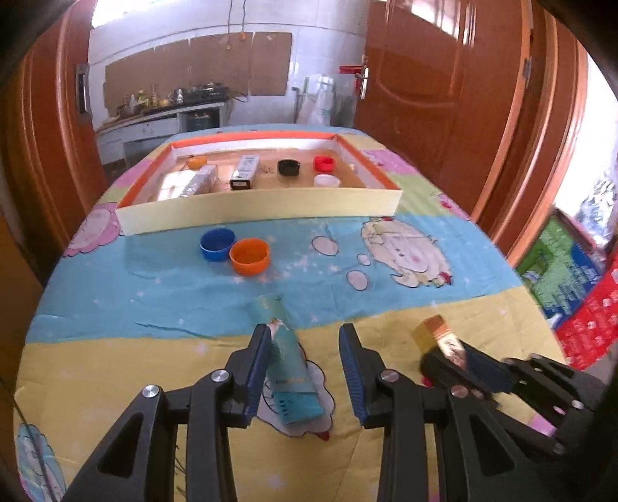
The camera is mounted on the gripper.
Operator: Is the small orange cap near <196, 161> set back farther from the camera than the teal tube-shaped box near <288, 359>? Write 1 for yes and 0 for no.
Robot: 1
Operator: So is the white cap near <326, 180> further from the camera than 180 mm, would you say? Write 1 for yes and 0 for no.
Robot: 1
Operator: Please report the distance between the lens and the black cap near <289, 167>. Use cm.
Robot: The depth is 28.3 cm.
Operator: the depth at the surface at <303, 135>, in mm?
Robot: Close to 364 mm.
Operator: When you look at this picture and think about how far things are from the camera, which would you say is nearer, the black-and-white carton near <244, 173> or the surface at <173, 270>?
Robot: The surface at <173, 270> is nearer the lens.
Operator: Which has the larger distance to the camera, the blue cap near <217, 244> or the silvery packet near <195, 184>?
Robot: The silvery packet, I'd say.
